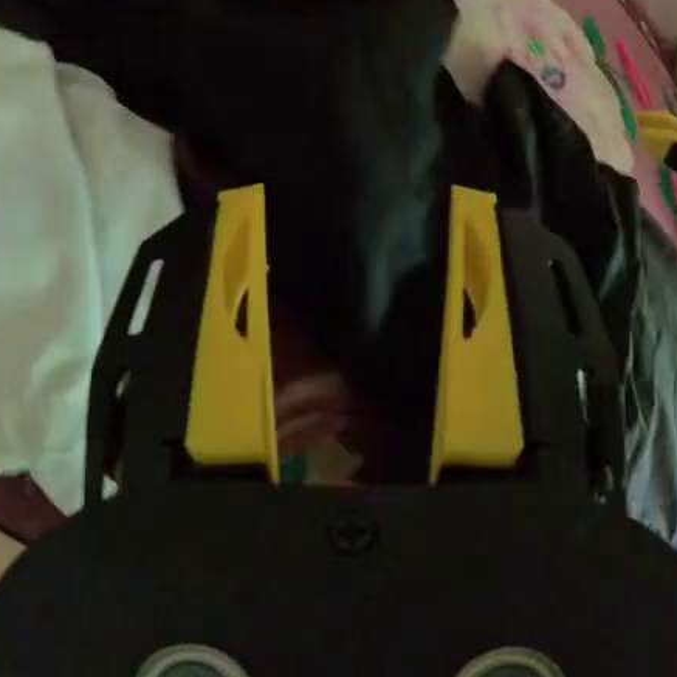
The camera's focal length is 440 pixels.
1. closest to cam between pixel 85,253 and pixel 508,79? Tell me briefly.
Pixel 85,253 is nearer.
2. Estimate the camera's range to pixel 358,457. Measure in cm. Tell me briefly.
Estimated at 30.8 centimetres.
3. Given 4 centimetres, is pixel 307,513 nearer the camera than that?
no
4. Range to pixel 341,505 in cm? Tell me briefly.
That's 5.9 centimetres.
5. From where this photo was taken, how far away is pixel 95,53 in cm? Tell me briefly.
I'd estimate 21.1 centimetres.
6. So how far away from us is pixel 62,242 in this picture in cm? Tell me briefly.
Roughly 17.8 centimetres from the viewpoint.
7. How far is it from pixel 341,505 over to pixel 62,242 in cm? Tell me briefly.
approx 18.5 centimetres
